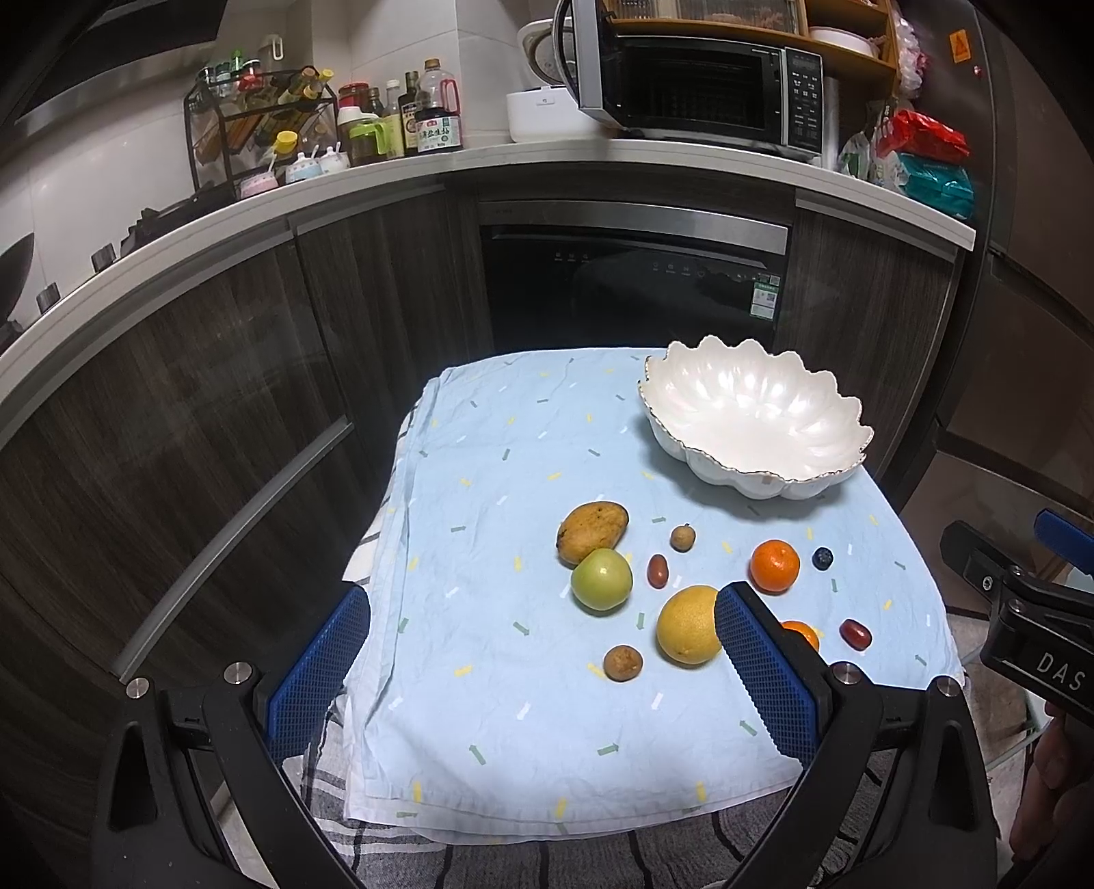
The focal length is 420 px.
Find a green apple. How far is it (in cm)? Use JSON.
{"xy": [602, 578], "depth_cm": 30.1}
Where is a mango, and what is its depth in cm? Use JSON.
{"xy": [593, 529], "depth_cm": 34.6}
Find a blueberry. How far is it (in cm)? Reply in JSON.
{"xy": [822, 559], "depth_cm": 32.0}
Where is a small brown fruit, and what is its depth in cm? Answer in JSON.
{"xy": [622, 662], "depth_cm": 26.6}
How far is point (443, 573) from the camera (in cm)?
35.5
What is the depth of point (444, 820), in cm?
19.4
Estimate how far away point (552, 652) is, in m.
0.297
